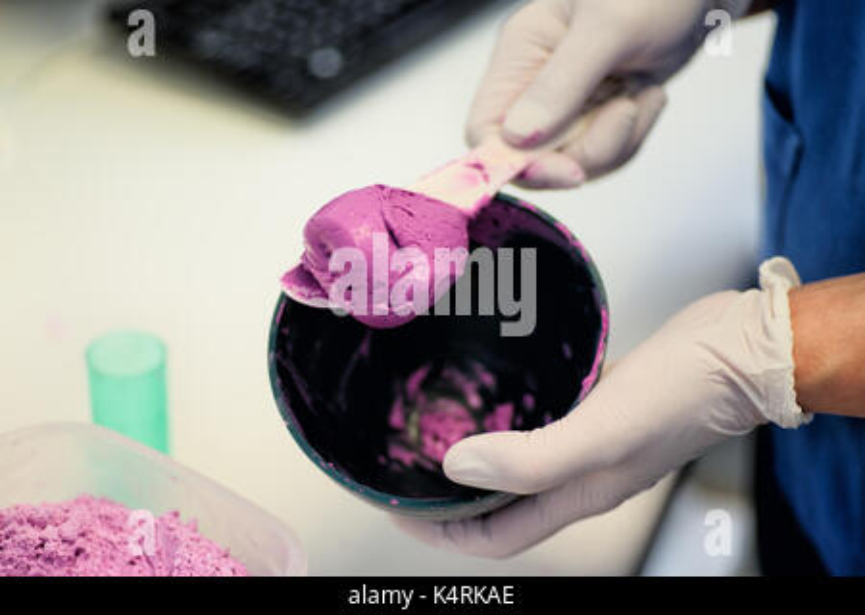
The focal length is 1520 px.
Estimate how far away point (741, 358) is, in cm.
63.6
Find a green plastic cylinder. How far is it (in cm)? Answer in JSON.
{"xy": [129, 385], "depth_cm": 70.6}
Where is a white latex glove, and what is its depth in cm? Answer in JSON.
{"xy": [635, 419], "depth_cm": 64.2}
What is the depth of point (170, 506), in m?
0.617
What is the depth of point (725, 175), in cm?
92.8
